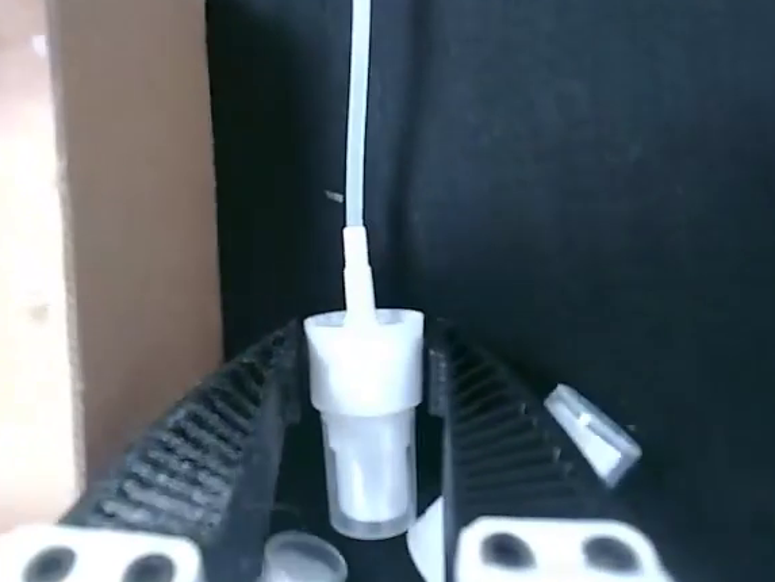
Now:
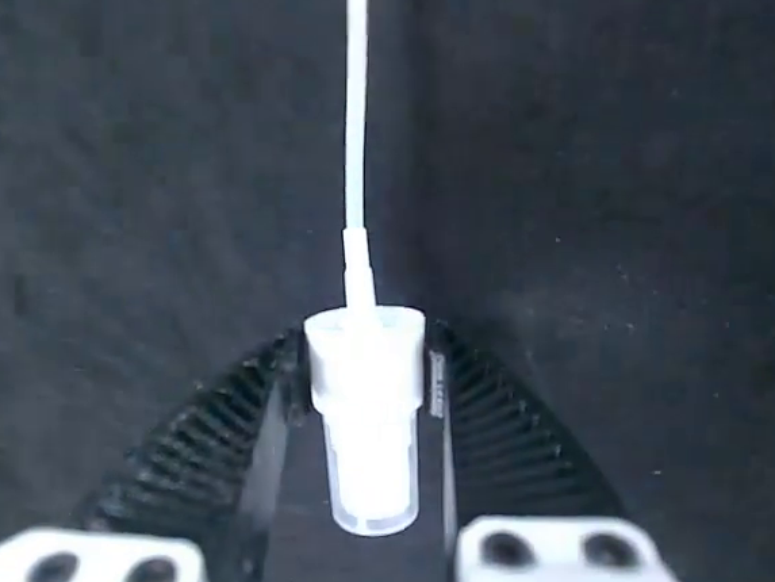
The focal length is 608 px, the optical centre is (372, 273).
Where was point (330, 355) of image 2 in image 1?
moved
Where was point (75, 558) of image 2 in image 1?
on the gripper
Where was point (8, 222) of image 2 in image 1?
out of view
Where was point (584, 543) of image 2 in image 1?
on the gripper
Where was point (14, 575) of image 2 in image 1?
on the gripper
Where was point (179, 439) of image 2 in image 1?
on the gripper
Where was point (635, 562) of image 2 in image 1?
on the gripper
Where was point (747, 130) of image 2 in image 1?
out of view
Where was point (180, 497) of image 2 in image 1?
on the gripper
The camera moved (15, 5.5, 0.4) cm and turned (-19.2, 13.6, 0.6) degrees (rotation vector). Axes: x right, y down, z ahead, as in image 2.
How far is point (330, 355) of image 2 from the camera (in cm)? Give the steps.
Same point in image 1: it moved, so can't triangulate
Estimated depth ~ 12.2 cm
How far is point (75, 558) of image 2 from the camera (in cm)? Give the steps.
Same point in image 1: it moves with the camera, so can't triangulate
Estimated depth ~ 7.5 cm
